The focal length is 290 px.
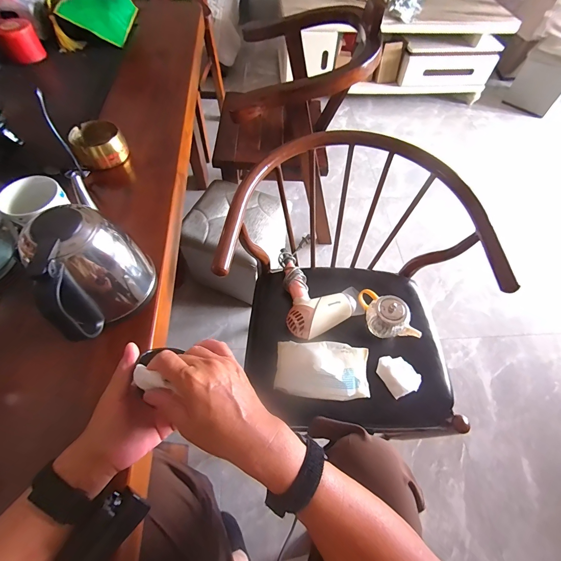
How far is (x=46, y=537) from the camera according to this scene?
27.0cm

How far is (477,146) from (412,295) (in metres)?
1.947

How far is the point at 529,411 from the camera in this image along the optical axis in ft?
3.454

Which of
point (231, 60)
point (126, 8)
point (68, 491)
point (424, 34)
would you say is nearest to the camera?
point (68, 491)

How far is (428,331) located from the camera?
695 millimetres

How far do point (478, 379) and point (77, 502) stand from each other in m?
1.243

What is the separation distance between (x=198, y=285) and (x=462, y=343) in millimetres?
1088

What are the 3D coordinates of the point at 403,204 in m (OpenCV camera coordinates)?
(0.672, -0.418, 1.611)

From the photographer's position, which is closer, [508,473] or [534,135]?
[508,473]

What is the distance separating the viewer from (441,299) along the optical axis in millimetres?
1271

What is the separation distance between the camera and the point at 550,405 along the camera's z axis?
106.6 cm

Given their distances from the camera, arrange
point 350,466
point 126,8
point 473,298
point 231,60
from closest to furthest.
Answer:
point 350,466 → point 126,8 → point 473,298 → point 231,60

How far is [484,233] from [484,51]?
7.172 feet

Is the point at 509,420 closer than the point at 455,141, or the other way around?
the point at 509,420

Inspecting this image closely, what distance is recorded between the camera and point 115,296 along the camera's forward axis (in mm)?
456

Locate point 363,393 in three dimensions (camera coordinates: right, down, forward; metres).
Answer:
(0.170, 0.230, 0.598)

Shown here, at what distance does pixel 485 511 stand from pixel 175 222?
3.960 feet

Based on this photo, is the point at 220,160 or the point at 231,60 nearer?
the point at 220,160

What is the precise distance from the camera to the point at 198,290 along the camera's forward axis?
1.235 meters

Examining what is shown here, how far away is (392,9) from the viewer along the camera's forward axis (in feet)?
6.055

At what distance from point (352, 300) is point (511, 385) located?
2.875 ft

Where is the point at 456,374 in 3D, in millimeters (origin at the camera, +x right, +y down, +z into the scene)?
(659, 353, 1104)

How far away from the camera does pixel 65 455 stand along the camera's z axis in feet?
0.960
